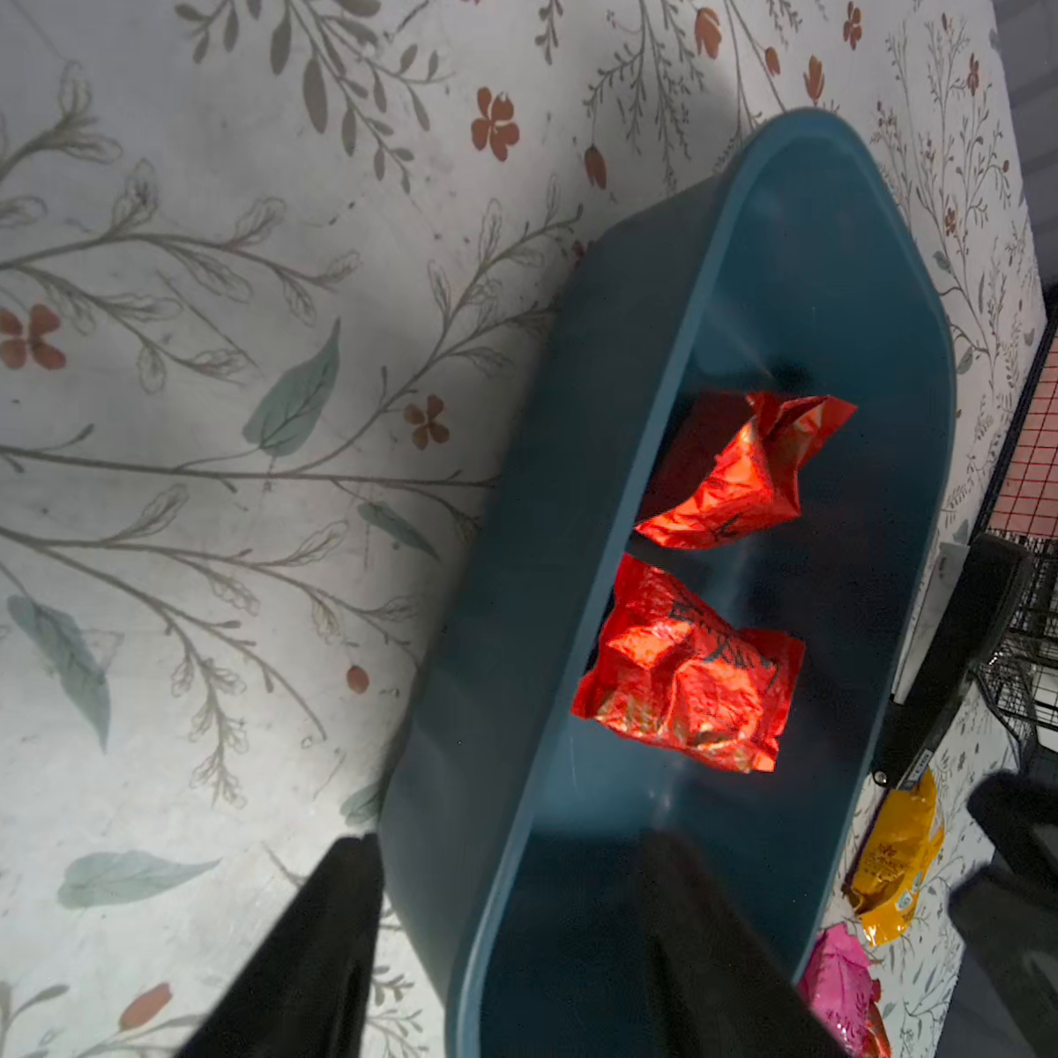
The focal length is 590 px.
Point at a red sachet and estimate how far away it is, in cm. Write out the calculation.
Pixel: (687, 685)
Endpoints: (669, 748), (714, 614)
Apparent span = √((714 − 669)² + (748 − 614)²) = 141 px
Physical span ≈ 4.5 cm
Distance = focal length × physical span / apparent span = 590 × 4.5 / 141 = 18.8 cm
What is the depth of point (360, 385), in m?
0.152
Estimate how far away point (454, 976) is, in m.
0.110
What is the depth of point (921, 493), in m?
0.225
